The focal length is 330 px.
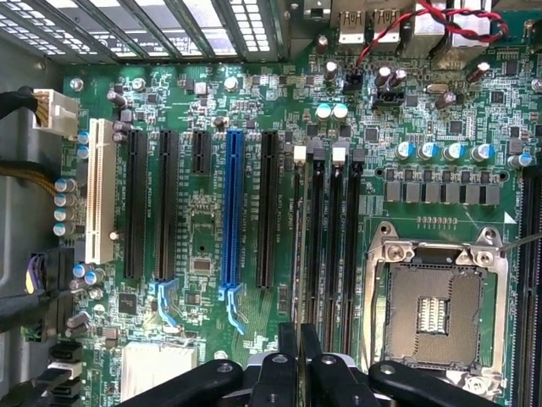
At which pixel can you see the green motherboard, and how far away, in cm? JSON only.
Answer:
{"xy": [204, 230], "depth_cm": 20.4}

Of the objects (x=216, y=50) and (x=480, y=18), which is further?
(x=216, y=50)

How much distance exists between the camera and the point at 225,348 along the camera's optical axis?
20.3 centimetres

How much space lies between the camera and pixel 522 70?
7.13 inches

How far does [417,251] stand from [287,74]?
12.7 centimetres

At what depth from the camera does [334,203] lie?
0.626ft

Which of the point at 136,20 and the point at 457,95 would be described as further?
the point at 457,95

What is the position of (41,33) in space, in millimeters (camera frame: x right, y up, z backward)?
(-120, 91, -173)

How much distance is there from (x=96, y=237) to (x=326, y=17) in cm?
17.7

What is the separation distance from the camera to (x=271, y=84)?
198 mm

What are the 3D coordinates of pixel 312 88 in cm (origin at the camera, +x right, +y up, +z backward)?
(2.5, 7.0, -19.5)

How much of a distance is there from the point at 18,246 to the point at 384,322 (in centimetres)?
21.7

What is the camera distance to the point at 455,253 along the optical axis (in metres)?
0.186

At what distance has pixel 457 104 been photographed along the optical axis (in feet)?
0.608

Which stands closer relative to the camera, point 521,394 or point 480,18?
point 480,18

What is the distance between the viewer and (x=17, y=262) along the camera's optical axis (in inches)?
7.57

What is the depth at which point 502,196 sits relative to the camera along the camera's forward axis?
18.3 cm

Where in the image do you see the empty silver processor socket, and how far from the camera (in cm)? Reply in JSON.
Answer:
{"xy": [436, 309], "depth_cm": 18.7}

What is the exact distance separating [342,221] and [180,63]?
13.8 cm
